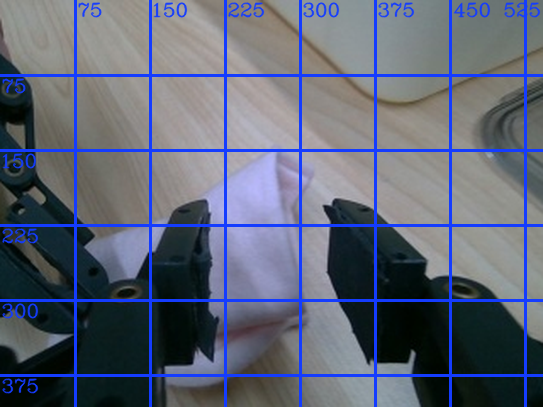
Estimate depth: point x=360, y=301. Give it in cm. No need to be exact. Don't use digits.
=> eight centimetres
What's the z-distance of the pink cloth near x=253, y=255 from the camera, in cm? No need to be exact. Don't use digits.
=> ten centimetres
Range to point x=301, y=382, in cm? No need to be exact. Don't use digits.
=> thirteen centimetres
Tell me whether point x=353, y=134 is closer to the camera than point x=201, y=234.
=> no
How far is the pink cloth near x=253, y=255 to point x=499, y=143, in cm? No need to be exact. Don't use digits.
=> sixteen centimetres
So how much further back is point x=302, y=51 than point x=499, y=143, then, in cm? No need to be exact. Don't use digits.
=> four centimetres
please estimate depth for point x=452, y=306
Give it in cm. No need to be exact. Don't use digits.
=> six centimetres
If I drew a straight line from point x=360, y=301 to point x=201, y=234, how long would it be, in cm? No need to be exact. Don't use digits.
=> four centimetres
